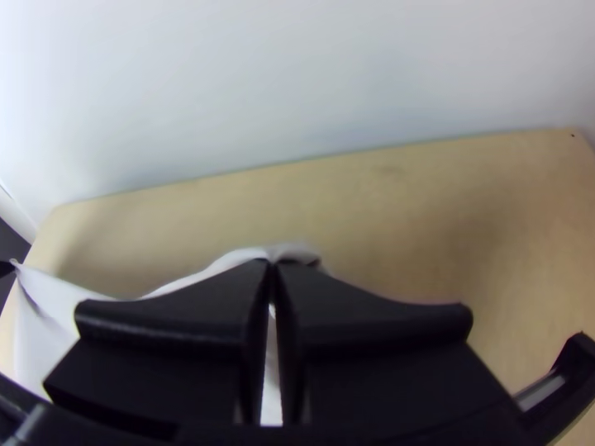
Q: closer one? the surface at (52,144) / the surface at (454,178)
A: The surface at (454,178)
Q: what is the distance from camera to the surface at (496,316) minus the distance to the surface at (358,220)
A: Approximately -106 mm
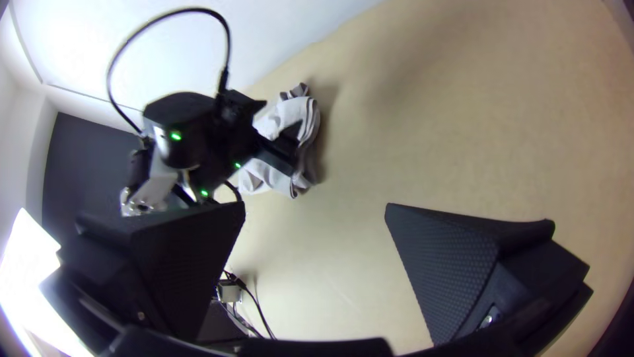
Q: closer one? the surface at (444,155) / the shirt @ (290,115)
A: The surface at (444,155)
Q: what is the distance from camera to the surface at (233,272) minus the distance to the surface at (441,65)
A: Approximately 343 mm
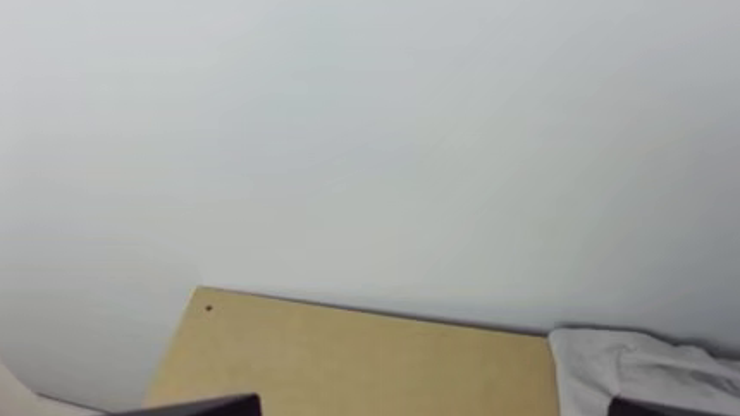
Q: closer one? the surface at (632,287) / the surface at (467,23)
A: The surface at (467,23)
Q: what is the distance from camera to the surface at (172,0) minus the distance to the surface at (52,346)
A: Approximately -337 mm
